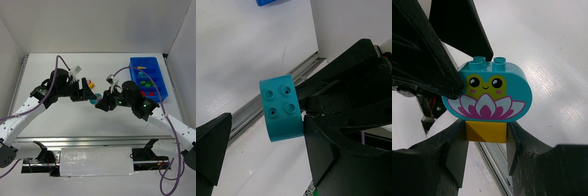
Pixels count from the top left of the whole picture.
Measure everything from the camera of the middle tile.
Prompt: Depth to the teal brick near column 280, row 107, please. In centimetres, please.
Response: 14.0 cm.

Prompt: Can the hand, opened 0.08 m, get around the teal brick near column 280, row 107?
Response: Yes.

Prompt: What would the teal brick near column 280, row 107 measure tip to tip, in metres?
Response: 0.057 m.

